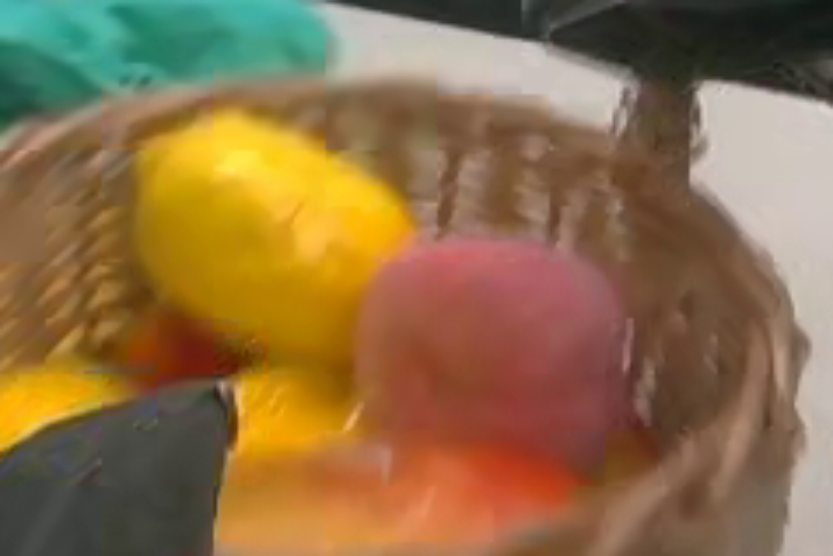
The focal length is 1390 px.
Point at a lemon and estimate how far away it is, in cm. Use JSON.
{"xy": [264, 232], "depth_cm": 33.8}
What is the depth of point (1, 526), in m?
0.073
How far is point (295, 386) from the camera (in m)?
0.343
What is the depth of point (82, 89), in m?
0.620
